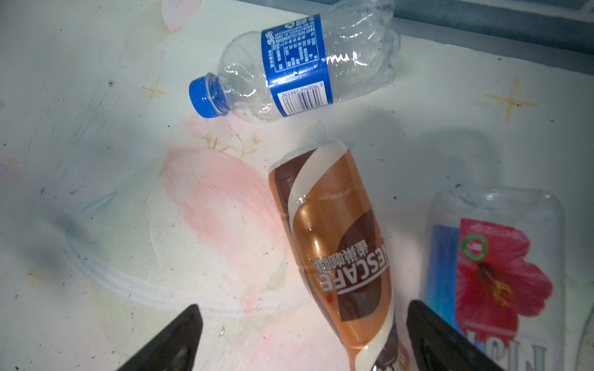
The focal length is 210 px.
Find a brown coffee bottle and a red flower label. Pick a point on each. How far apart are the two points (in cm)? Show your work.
Brown coffee bottle: pixel (334, 245), depth ≈ 11.1 cm
Red flower label: pixel (495, 263), depth ≈ 10.5 cm
Offset across the image ≈ 8.0 cm
Depth offset = 11.1 - 10.5 = 0.6 cm
Distance = √(offset across the image² + depth offset²) = √(8.0² + 0.6²) = 8.0 cm
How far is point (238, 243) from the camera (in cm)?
18.5
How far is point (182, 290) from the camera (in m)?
0.188
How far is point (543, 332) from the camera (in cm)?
9.7
